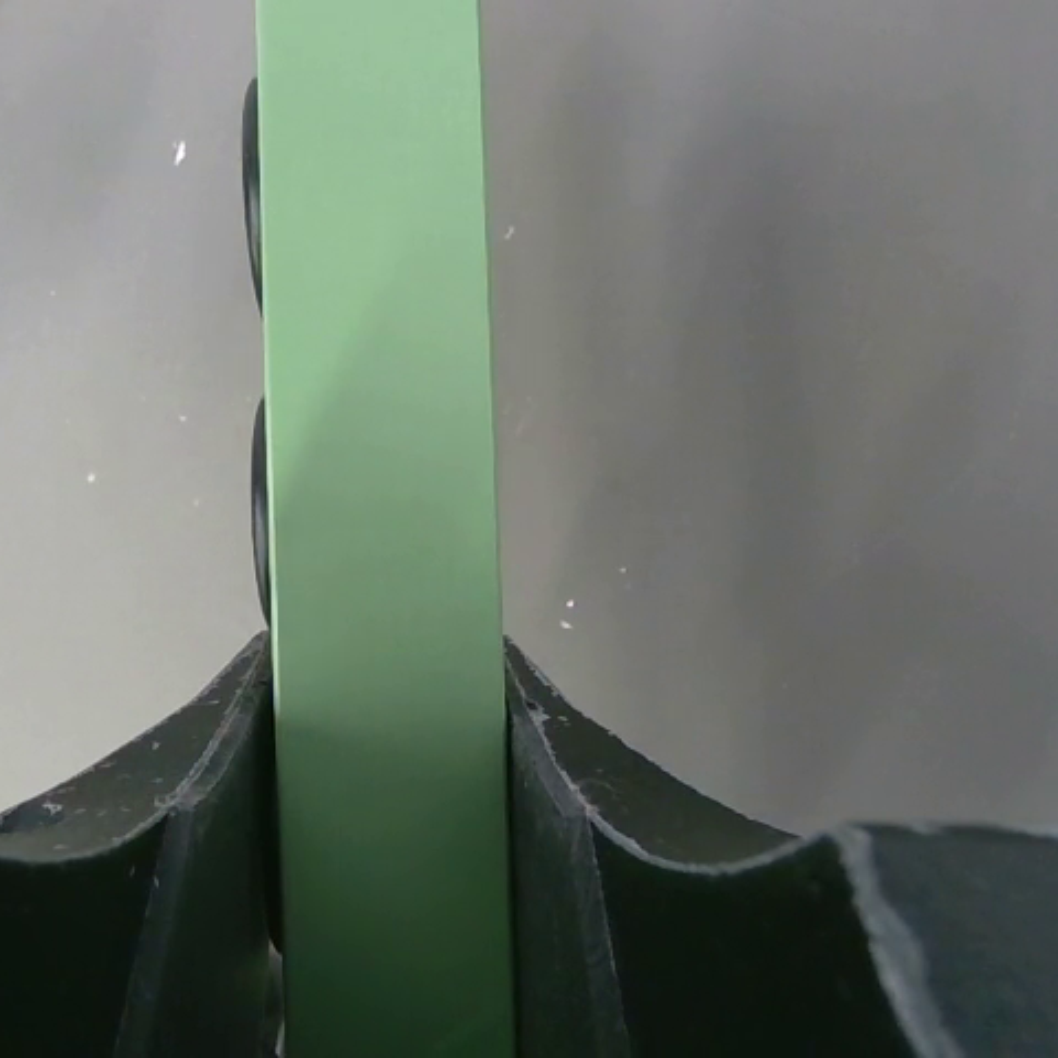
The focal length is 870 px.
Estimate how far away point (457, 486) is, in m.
0.107
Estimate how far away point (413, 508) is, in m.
0.107
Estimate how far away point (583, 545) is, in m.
0.204
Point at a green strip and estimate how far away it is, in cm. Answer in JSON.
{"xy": [389, 627], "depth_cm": 10.6}
